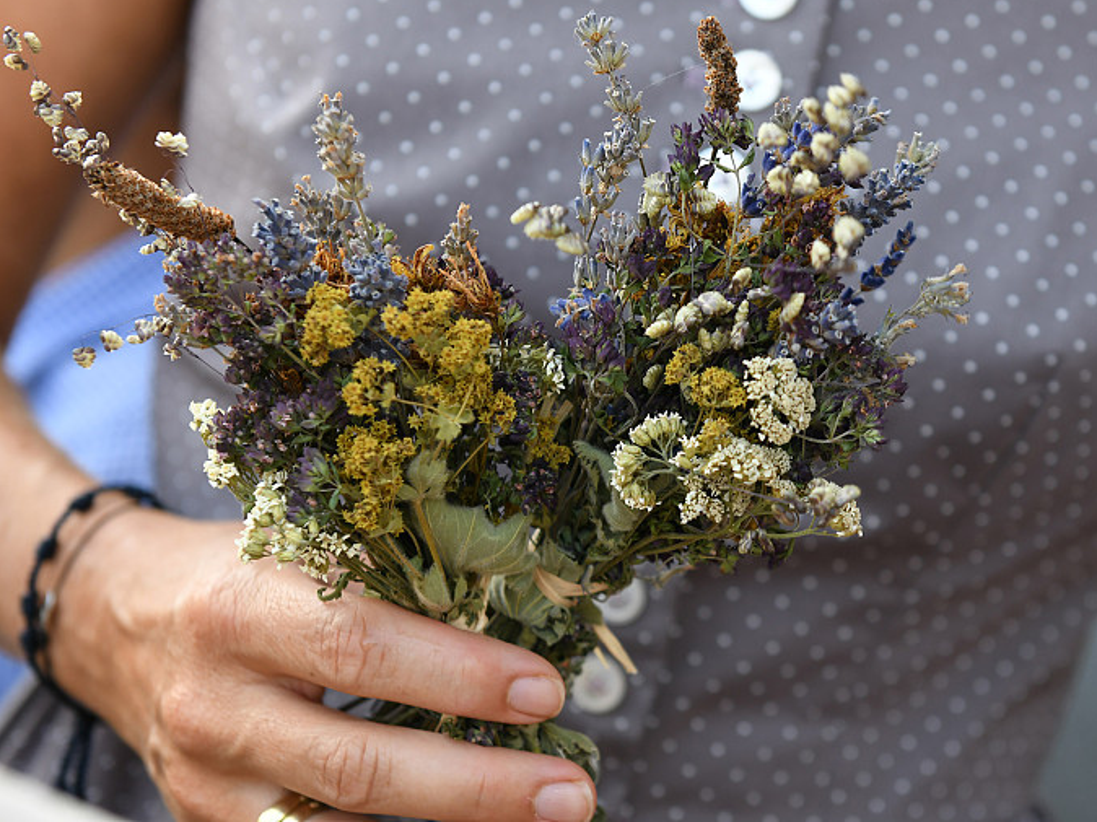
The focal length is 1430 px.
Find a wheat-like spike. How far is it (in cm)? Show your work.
Location: (155, 204)
Edge pixels: (85, 171), (231, 235)
Apparent size = sqrt((231 - 85)^2 + (235 - 171)^2) = 159 px
Physical size ≈ 3.1 cm
Depth = focal length * physical size / apparent size = 1430 * 3.1 / 159 = 27.9 cm
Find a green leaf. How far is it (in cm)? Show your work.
Location: (477, 539)
Edge pixels: (425, 520), (534, 560)
Apparent size = sqrt((534 - 425)^2 + (560 - 520)^2) = 116 px
Physical size ≈ 2.6 cm
Depth = focal length * physical size / apparent size = 1430 * 2.6 / 116 = 32.1 cm
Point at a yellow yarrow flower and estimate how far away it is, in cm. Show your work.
Location: (373, 474)
Edge pixels: (373, 422), (373, 531)
Apparent size = 531 - 422 = 109 px
Physical size ≈ 2.2 cm
Depth = focal length * physical size / apparent size = 1430 * 2.2 / 109 = 28.9 cm
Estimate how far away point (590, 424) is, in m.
0.323
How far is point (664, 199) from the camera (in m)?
0.302
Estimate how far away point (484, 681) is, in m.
0.341
